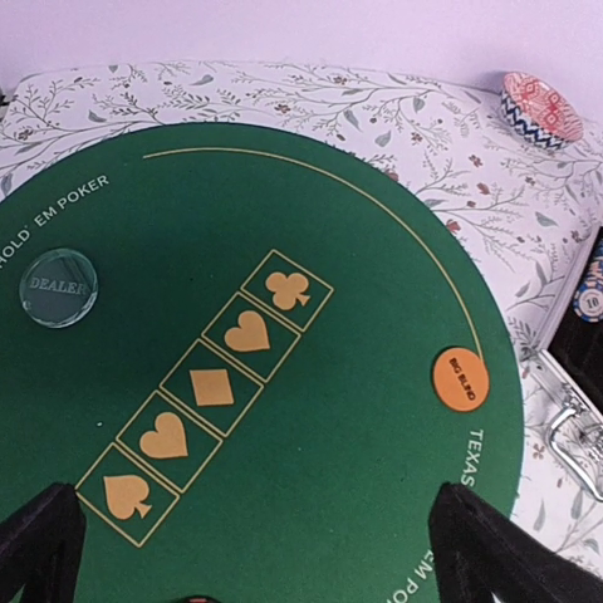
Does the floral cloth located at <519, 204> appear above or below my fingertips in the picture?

above

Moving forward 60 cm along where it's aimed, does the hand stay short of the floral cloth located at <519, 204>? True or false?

false

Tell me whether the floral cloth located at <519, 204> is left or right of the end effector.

right

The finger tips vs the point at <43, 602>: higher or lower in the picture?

higher

